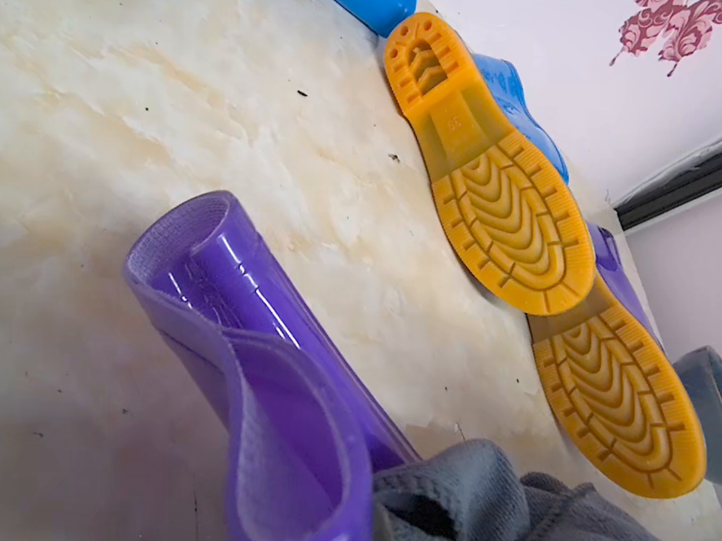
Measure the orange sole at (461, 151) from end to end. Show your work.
Real size ~ 23.4 cm
Edge pixels: (386, 48), (574, 305)
Size in the image = sqrt((574 - 386)**2 + (305 - 48)**2) = 318 px
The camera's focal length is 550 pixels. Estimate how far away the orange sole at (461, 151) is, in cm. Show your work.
Distance from the camera = focal length * real size / size in the image = 550 * 23.4 / 318 = 40.5 cm
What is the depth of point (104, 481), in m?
0.170
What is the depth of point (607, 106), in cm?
80.3
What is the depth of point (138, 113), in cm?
24.3
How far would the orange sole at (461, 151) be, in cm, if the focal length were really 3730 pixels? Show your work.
Distance from the camera = focal length * real size / size in the image = 3730 * 23.4 / 318 = 274.5 cm
